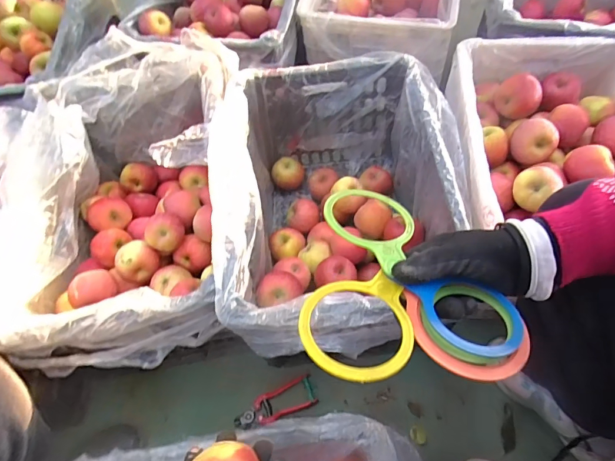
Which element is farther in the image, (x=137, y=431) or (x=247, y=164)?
(x=137, y=431)

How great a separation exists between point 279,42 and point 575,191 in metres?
0.608

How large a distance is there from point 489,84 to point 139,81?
0.691 meters

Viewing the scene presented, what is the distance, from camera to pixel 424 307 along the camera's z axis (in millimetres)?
335

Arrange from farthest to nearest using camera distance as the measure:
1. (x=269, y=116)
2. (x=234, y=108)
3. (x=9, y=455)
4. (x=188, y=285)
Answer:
(x=269, y=116), (x=234, y=108), (x=188, y=285), (x=9, y=455)

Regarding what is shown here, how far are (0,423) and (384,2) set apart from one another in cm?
102.7

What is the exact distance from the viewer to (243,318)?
20.10 inches

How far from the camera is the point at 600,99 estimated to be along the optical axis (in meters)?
0.716

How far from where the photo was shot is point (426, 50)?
833 mm

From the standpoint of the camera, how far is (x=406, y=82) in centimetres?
70.4

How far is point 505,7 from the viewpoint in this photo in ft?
2.556

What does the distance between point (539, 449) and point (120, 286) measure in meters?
0.766

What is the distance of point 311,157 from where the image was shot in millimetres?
946

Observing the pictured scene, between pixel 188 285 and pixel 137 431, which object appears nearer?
pixel 188 285

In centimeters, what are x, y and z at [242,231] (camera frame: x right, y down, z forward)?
(-9.8, 0.2, 61.8)

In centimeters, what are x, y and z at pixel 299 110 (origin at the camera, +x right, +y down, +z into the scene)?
(-1.3, -24.6, 81.6)

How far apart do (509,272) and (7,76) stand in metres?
1.047

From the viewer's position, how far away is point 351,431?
440 mm

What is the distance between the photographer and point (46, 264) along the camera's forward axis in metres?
0.666

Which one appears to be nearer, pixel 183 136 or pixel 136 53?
pixel 183 136

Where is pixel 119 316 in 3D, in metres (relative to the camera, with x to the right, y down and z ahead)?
(-0.245, 0.113, 0.544)

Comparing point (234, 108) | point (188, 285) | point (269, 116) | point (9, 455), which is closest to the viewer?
point (9, 455)

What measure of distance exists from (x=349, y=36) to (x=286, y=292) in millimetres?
575
